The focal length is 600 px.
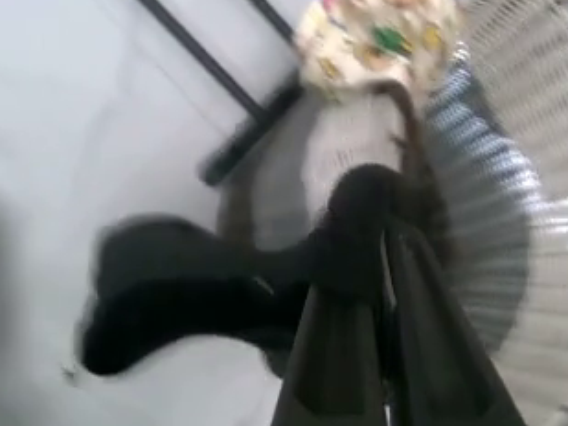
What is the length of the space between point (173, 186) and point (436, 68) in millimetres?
496

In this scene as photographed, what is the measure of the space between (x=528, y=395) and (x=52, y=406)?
60.8 centimetres

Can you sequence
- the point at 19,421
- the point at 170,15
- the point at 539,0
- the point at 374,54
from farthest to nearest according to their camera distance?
the point at 170,15, the point at 19,421, the point at 539,0, the point at 374,54

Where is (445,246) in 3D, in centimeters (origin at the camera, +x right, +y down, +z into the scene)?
(25.1, 5.2, 91.0)

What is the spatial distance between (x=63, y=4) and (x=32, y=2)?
0.040m

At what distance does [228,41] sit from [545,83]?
49.4 cm

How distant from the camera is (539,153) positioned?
738mm

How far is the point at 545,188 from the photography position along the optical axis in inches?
29.15

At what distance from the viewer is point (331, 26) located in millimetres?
549

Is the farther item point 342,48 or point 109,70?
point 109,70

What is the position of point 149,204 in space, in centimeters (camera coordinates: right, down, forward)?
(-19.6, -1.2, 89.3)

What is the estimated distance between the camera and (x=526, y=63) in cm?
71.9

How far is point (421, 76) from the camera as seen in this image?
0.519 m

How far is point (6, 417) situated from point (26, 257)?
0.210 meters

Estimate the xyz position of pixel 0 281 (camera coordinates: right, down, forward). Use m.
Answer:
(-0.368, 0.090, 0.792)

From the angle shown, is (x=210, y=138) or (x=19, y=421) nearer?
(x=19, y=421)

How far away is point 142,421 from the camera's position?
849 millimetres

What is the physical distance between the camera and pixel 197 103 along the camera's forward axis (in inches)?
37.06

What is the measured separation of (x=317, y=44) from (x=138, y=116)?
414 millimetres

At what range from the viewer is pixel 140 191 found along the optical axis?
0.886m

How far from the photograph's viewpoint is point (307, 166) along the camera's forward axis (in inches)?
24.96

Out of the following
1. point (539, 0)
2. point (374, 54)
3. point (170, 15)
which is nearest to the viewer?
point (374, 54)

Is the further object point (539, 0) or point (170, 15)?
point (170, 15)
